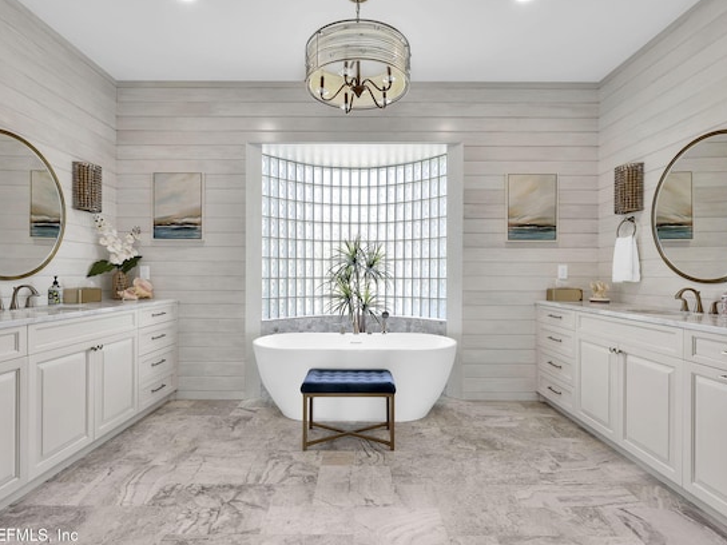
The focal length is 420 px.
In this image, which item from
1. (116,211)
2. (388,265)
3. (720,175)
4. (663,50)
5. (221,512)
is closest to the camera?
(221,512)

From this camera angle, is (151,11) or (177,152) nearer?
(151,11)

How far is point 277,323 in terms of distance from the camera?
421cm

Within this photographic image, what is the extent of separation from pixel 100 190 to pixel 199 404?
6.70 feet

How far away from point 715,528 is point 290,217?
397 centimetres

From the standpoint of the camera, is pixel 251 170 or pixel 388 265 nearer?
pixel 251 170

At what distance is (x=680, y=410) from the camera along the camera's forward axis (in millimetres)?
2151

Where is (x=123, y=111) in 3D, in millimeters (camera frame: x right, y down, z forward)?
(-2217, -1487, 3821)

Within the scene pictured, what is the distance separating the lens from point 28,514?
200 centimetres

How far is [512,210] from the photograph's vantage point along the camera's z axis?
384 cm

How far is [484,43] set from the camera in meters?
3.25

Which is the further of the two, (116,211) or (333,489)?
(116,211)

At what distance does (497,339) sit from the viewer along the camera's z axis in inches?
151

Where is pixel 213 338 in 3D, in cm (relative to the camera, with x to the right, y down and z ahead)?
(-139, 61, 382)

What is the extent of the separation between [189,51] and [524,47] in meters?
2.67

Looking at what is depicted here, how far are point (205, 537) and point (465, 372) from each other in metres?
2.62

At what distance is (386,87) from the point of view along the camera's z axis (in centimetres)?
244

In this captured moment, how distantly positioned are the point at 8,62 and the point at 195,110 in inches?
54.9

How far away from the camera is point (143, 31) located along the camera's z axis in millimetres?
3077

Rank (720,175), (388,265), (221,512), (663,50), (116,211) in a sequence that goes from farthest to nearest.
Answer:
(388,265) → (116,211) → (663,50) → (720,175) → (221,512)

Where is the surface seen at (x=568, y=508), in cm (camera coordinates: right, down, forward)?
(103, 119, 210)

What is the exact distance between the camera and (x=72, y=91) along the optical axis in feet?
10.7

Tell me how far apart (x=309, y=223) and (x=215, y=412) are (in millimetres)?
2196
